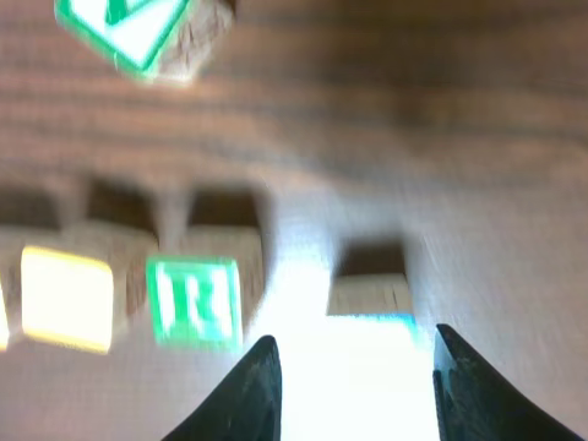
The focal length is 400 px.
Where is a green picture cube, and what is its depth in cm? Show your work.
Location: (192, 282)
Edge pixels: (150, 303), (240, 303)
Apparent span = 240 - 150 = 90 px
Physical span: about 2.9 cm
Distance = focal length * physical span / apparent span = 400 * 2.9 / 90 = 12.9 cm
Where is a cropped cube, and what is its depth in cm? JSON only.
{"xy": [157, 36], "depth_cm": 10.4}
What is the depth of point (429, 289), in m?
0.154
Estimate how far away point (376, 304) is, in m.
0.132
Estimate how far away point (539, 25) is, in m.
0.126
